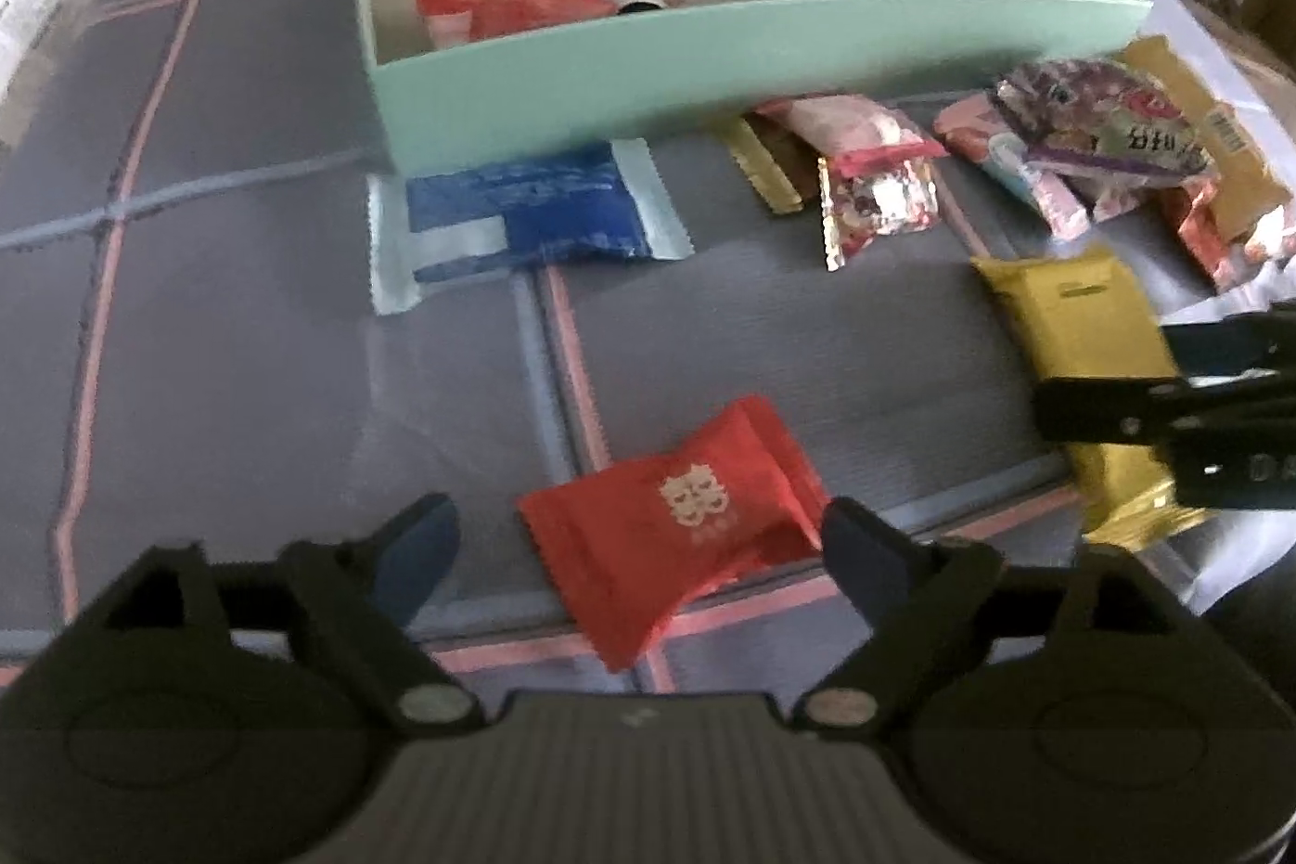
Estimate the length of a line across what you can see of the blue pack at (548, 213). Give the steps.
True size ≈ 9.7 cm
Edge pixels: (372, 247), (665, 192)
Apparent size = √((665 - 372)² + (247 - 192)²) = 298 px
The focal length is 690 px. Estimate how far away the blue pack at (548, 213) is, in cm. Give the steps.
Depth = focal length × true size / apparent size = 690 × 9.7 / 298 = 22.5 cm
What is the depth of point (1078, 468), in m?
0.181
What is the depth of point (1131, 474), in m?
0.163
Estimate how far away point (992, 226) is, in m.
0.238
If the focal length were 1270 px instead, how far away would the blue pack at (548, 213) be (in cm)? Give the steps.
Depth = focal length × true size / apparent size = 1270 × 9.7 / 298 = 41.3 cm
